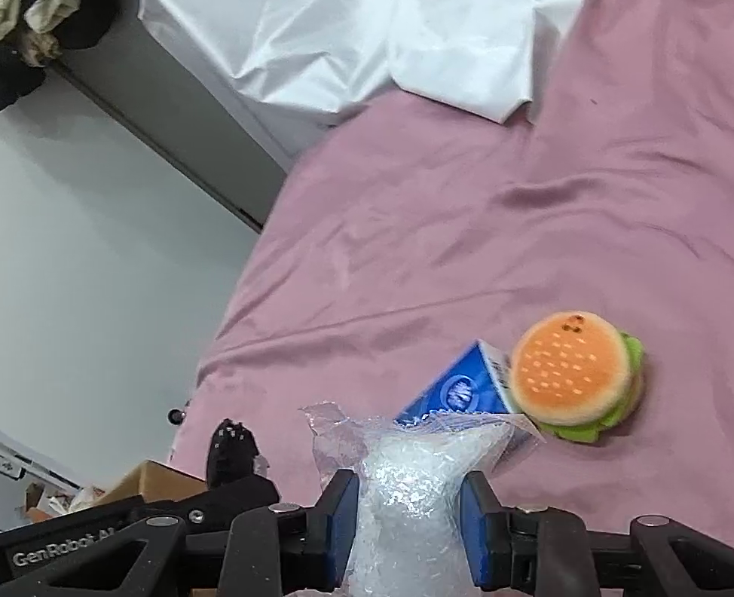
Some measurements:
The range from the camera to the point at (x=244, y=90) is 72.1 cm.
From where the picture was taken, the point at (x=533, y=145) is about 37.1 cm away.
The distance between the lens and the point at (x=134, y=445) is 141.5 cm.
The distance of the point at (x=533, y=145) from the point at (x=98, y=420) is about 135.9 cm.
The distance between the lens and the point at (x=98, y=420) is 135.8 cm.
